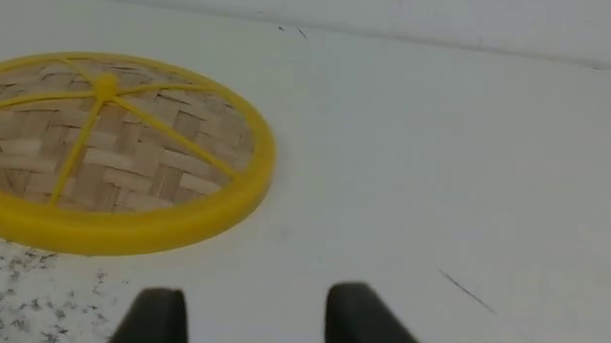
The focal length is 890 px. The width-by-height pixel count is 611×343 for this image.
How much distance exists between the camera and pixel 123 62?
62.9cm

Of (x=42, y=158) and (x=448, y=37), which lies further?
(x=448, y=37)

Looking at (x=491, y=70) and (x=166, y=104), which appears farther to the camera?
(x=491, y=70)

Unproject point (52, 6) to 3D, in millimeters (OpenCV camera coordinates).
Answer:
(-223, -146, 764)

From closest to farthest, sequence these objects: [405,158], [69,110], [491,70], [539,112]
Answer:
1. [69,110]
2. [405,158]
3. [539,112]
4. [491,70]

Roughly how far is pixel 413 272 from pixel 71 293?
19.0 centimetres

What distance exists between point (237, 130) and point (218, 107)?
0.086ft

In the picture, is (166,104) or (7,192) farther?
(166,104)

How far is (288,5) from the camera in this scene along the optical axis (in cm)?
80.3

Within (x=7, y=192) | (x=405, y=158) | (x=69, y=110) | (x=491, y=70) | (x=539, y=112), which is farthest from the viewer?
(x=491, y=70)

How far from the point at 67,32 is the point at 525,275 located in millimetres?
415

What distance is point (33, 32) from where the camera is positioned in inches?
28.08

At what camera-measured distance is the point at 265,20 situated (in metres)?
0.810

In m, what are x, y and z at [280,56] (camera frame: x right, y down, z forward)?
(-0.020, -0.097, 0.746)

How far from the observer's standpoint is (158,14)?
0.785 m

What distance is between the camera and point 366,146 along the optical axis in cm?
63.0

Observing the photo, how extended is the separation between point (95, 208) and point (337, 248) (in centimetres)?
14.0

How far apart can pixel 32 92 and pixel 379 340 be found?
0.495 m

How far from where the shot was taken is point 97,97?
1.795 ft

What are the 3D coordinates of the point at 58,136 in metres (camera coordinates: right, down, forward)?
(-0.146, -0.021, 0.517)

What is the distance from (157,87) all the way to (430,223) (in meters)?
0.196

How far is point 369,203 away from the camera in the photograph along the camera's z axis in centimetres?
56.9

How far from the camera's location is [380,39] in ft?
2.655
